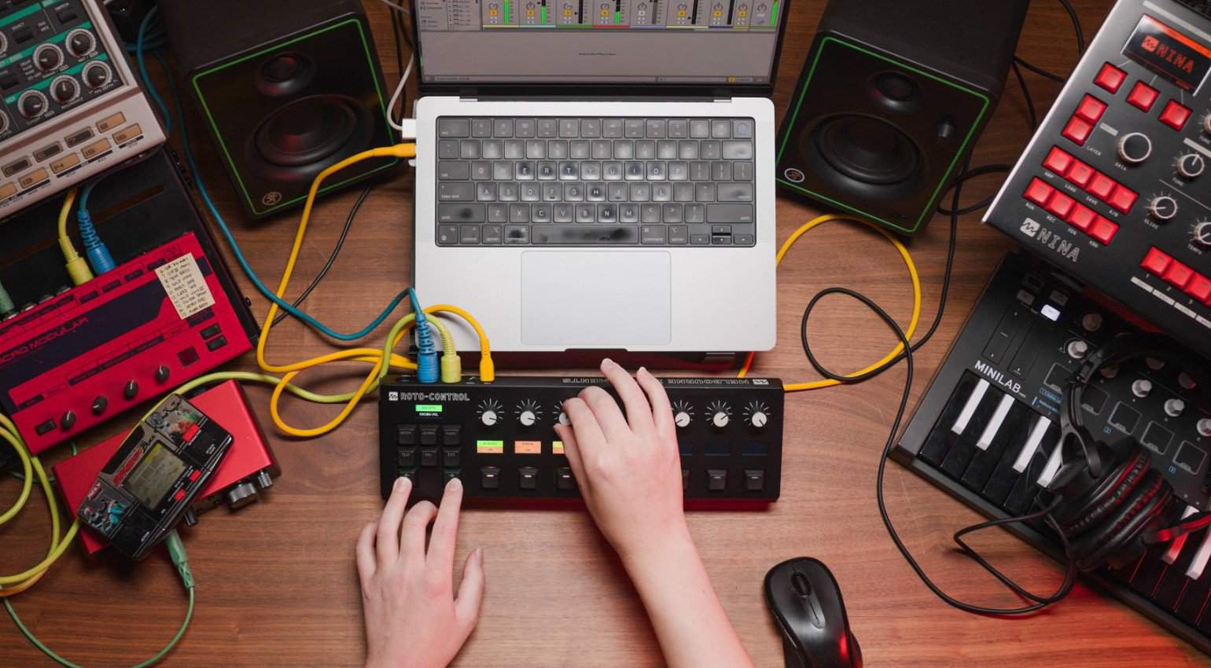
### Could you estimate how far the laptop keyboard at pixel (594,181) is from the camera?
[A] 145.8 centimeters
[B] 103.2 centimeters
B

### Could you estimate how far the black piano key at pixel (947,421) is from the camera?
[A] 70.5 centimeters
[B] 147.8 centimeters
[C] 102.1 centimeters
C

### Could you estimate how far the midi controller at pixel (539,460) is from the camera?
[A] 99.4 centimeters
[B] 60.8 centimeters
A

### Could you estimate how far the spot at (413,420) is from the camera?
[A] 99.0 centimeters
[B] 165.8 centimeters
A

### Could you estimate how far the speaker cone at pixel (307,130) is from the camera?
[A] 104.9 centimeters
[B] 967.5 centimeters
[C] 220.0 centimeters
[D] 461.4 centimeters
A

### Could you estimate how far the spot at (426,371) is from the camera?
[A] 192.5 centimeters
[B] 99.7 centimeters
B

